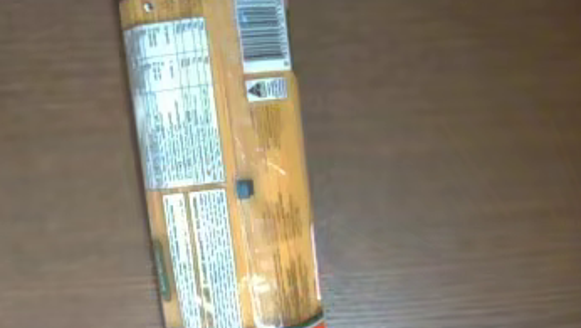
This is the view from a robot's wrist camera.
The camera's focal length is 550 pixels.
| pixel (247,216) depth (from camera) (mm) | 272 |
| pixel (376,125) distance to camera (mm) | 319 |
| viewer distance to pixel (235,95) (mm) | 270 |
